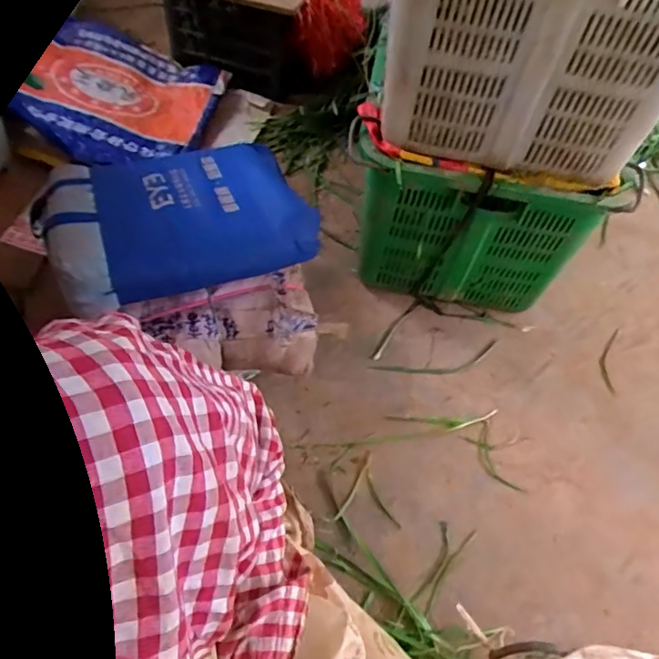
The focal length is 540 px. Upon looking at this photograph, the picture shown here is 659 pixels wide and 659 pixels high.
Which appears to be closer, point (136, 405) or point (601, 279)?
point (136, 405)

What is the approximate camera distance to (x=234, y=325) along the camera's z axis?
87.8cm

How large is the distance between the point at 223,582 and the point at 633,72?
79.2 cm

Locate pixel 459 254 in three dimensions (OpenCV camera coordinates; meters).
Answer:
(0.247, -0.143, 1.037)

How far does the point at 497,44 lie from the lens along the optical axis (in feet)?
2.365

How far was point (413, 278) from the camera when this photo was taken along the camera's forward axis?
44.11 inches

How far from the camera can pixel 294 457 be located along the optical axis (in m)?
0.952

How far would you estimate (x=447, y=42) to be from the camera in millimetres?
730

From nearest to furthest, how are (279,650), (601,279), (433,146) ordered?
(279,650) < (433,146) < (601,279)

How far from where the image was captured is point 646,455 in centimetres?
100.8

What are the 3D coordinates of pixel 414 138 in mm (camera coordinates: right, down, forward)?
(133, -299, 852)

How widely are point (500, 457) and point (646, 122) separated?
1.924 feet

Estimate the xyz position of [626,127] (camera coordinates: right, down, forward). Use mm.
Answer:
(426, -289, 778)

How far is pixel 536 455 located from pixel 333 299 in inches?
20.08

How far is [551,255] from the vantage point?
1004 millimetres

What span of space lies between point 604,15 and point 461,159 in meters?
0.267

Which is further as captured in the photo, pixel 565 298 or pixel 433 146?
pixel 565 298

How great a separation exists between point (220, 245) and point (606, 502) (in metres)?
0.796

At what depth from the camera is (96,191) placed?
89.2 cm

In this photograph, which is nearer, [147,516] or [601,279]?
[147,516]

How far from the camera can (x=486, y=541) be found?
0.905m

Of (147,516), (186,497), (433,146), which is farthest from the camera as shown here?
(433,146)

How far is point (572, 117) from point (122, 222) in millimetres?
704
